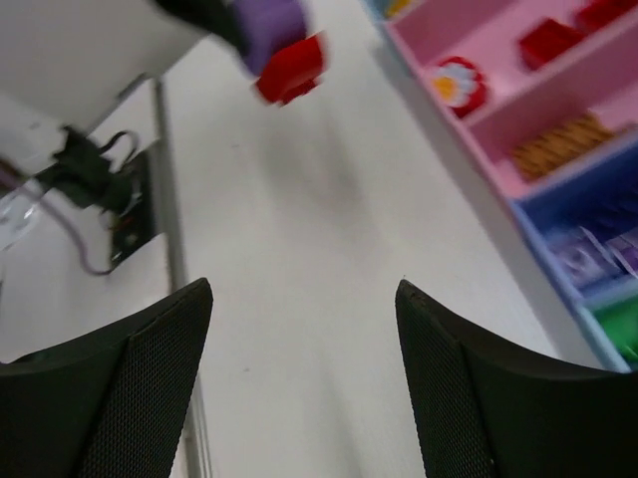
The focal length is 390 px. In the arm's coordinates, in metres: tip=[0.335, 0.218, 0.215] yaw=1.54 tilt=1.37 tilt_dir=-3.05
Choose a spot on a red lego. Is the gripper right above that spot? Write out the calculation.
Red lego: at (552, 37)
Going straight down, the gripper lands at: (442, 363)
Gap right in the image ≈ 0.134 m
Gap up in the image ≈ 0.249 m
Image right, in the arm's axes = (cos(yaw), sin(yaw)) = (cos(1.54), sin(1.54)) = (0.031, 1.000)
Image up, in the arm's axes = (-sin(yaw), cos(yaw)) = (-1.000, 0.031)
Move = gap right · image right + gap up · image up = 0.134 · (0.031, 1.000) + 0.249 · (-1.000, 0.031) = (-0.245, 0.142) m
Target = tip + move = (0.335, 0.218) + (-0.245, 0.142) = (0.090, 0.360) m
Length of the move = √((-0.245)² + 0.142²) = 0.283 m
Lined up (within 0.02 m)? 0.283 ≥ 0.02, so no
